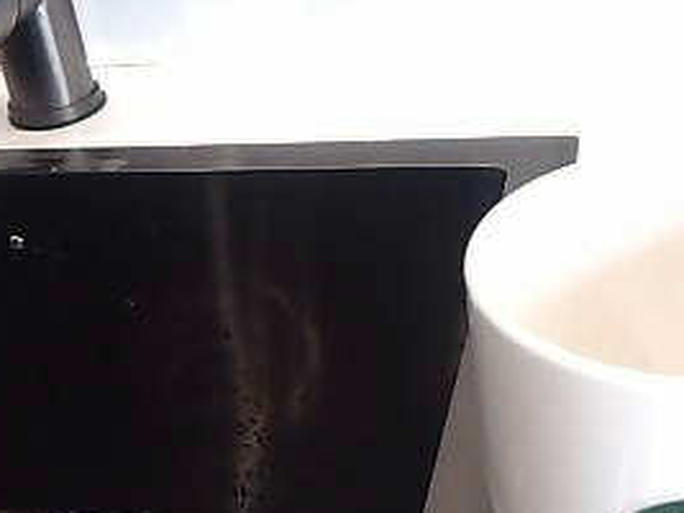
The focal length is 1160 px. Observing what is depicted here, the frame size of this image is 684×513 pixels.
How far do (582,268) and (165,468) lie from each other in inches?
13.65

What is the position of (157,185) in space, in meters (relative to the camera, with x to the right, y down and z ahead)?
(-0.076, -0.029, 0.479)

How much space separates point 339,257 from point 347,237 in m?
0.010

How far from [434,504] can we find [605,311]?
7.1 centimetres

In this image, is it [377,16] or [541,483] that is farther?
[377,16]

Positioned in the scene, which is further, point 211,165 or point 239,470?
point 239,470

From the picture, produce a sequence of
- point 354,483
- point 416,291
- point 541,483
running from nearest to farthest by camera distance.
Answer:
point 541,483, point 416,291, point 354,483

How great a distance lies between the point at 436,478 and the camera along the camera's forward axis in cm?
30.1

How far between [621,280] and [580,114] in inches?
9.18

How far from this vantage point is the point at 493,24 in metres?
0.561

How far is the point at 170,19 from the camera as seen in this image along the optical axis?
0.594 metres

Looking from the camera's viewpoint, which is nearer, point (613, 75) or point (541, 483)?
point (541, 483)

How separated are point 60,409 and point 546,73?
0.273 metres

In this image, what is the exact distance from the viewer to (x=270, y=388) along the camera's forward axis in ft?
1.692

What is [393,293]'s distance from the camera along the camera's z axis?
1.564 feet

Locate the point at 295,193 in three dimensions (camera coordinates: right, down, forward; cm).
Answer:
(-1.9, -2.5, 46.7)

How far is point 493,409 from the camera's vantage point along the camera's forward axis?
226mm

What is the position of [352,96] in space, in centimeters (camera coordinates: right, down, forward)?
(0.4, -7.2, 52.9)

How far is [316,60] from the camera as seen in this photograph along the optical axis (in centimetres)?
57.2

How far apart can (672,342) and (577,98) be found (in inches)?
9.61

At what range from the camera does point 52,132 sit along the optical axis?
0.549 meters

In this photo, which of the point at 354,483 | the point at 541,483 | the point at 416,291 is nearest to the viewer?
the point at 541,483

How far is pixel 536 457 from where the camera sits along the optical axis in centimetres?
21.5
